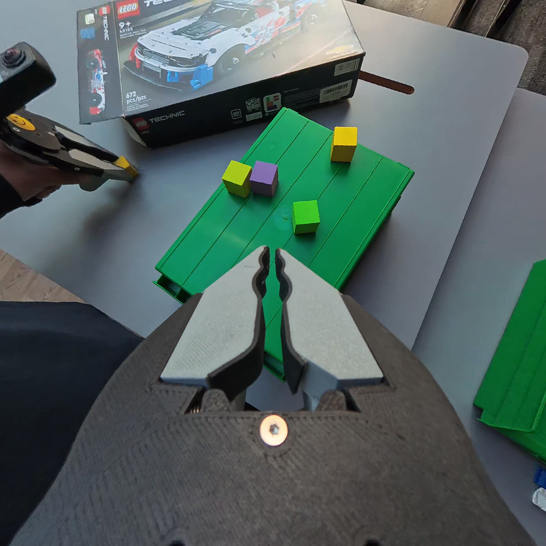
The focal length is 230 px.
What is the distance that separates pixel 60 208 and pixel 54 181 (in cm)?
11.7

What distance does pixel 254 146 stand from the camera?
0.949 ft

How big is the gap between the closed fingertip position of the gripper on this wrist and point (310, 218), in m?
0.098

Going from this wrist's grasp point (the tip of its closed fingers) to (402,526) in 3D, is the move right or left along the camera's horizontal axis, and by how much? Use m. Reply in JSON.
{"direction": "right", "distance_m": 0.022}

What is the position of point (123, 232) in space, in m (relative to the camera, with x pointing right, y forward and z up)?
(-0.254, 0.390, 0.069)

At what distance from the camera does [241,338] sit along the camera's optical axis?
0.249 ft

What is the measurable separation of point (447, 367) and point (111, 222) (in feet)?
1.990

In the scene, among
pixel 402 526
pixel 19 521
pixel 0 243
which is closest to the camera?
pixel 402 526

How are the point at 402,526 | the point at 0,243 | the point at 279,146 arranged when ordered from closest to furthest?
the point at 402,526 < the point at 279,146 < the point at 0,243

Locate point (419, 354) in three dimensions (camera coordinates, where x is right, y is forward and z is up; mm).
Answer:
(236, 370, -132)

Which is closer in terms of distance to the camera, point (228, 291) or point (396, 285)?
point (228, 291)

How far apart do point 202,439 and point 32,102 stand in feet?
2.452

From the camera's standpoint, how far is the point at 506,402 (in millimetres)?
301

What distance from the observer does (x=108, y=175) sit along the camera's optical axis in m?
0.358

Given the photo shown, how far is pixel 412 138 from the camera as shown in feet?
1.286

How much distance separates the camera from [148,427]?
0.053 meters

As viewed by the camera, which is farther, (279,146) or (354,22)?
(354,22)

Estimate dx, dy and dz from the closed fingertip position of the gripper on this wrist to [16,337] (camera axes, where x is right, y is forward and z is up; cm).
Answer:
(-26.8, 8.8, -8.2)

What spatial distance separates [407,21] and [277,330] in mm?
645

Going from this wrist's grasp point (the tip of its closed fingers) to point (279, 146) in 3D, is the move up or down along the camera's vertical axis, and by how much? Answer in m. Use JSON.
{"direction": "up", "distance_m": 0.145}

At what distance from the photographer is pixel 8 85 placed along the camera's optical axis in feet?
0.772

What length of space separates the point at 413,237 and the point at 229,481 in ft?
1.293

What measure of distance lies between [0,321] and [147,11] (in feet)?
1.773

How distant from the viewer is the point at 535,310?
33.7 centimetres

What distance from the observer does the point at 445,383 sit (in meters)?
0.359

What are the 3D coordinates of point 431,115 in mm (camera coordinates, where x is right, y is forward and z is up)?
(276, 399, 274)

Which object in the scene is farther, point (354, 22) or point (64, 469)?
point (354, 22)
